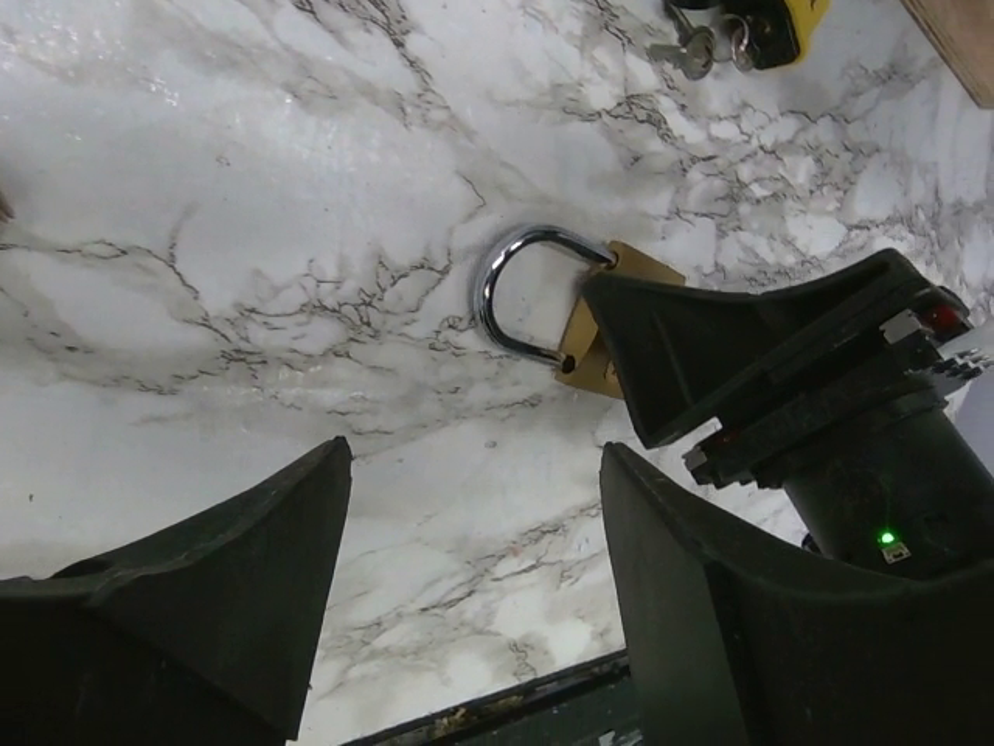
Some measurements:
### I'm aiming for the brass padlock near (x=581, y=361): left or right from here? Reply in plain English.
Right!

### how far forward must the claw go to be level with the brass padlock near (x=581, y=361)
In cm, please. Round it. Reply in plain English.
10 cm from the fingertips.

